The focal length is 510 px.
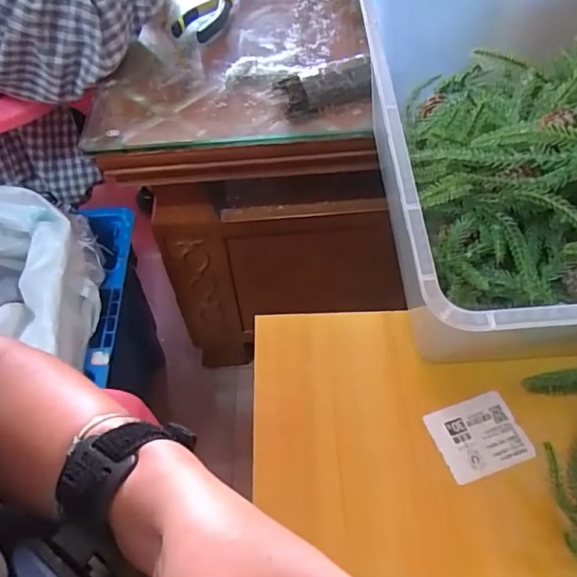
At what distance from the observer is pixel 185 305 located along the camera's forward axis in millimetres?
784

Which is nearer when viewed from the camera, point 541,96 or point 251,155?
point 541,96

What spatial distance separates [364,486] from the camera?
349 mm

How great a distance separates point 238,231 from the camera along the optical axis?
65.1cm

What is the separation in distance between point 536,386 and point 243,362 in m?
0.631

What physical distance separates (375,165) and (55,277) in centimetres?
39.4

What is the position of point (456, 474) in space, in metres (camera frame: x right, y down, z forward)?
(0.109, 0.121, 0.347)

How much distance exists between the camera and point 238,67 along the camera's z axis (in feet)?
1.847

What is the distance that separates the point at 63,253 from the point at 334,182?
350 millimetres

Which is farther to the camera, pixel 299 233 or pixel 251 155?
pixel 299 233

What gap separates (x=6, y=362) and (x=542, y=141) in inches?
13.84

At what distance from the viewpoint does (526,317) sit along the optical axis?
254mm

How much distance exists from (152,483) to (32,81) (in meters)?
0.550

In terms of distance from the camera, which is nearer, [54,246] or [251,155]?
[251,155]

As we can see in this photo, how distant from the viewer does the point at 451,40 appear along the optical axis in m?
0.444

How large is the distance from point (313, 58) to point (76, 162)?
399mm

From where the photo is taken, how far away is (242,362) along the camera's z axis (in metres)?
0.939

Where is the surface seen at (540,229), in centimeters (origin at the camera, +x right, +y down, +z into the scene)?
(17.6, -4.2, 36.8)

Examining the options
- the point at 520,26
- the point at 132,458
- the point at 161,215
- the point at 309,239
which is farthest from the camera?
the point at 309,239

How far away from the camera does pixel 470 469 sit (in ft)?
1.140

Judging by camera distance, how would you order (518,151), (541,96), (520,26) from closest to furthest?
(518,151) → (541,96) → (520,26)

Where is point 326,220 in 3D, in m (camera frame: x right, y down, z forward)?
(0.046, -0.086, 0.645)

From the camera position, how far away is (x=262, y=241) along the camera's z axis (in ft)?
2.238
